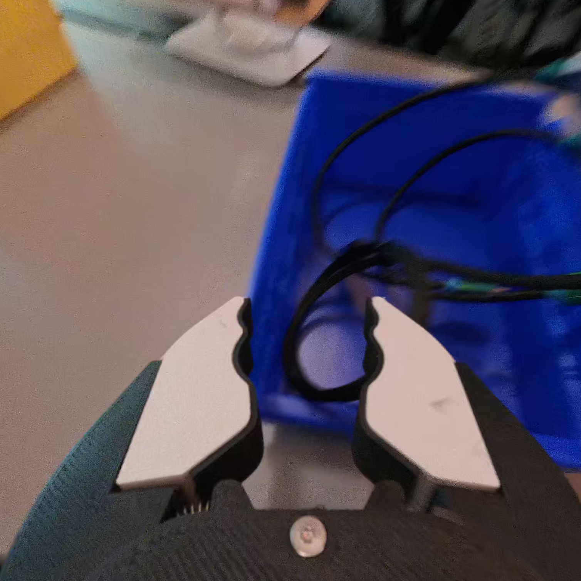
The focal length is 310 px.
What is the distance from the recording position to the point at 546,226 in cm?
24.2

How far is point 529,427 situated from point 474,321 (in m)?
0.092

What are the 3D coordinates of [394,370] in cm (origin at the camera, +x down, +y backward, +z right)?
(2.3, -8.5, 3.0)

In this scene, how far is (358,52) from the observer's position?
0.545 m

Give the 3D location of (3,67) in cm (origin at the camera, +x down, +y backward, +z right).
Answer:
(-26.2, -42.4, -34.0)

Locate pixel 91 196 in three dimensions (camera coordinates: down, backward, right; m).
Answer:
(-0.097, -0.361, -0.211)

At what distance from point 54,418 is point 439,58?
2.552 meters

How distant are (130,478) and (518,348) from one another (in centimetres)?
28.1

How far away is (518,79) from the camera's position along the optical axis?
0.270 meters

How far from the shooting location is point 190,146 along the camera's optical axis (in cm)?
41.0

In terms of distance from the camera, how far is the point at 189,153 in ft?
1.320

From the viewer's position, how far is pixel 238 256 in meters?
0.311

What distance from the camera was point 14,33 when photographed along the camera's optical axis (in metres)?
0.426

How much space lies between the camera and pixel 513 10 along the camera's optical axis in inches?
82.71

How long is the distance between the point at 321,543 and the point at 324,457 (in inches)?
7.12

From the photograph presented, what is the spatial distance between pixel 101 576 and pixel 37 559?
1.5cm

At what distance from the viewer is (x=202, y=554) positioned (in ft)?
0.147
